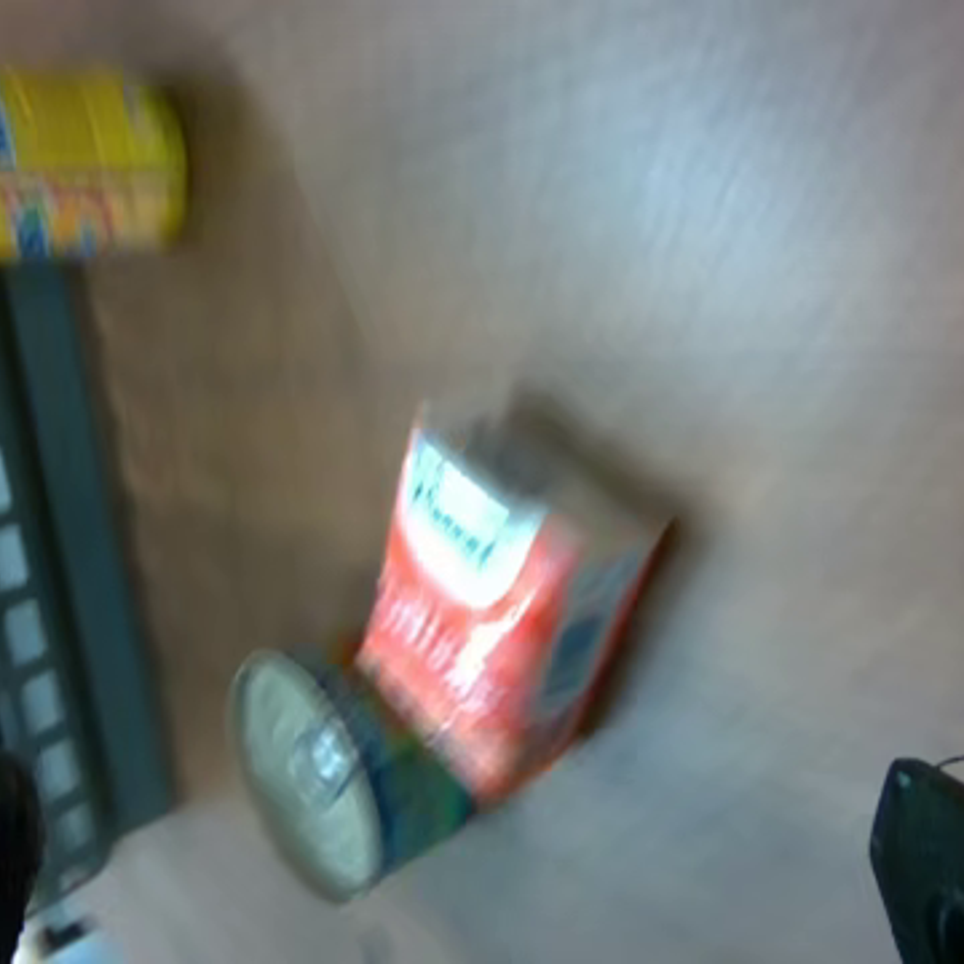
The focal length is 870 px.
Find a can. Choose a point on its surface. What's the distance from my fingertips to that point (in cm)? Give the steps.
Where the fingertips would meet: at (455, 799), depth ≈ 9.5 cm
Can: at (362, 801), depth ≈ 22.4 cm
Forward = object depth − fingertip depth = 22.4 − 9.5 = 12.9 cm
Right of the fingertips ≈ -2.4 cm
Down from the fingertips ≈ 4.8 cm
Straight-line distance = √(forward² + right² + down²) = √(12.9² + (-2.4)² + 4.8²) = 14.0 cm
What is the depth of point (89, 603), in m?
0.421
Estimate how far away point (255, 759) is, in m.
0.276
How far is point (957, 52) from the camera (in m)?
0.116
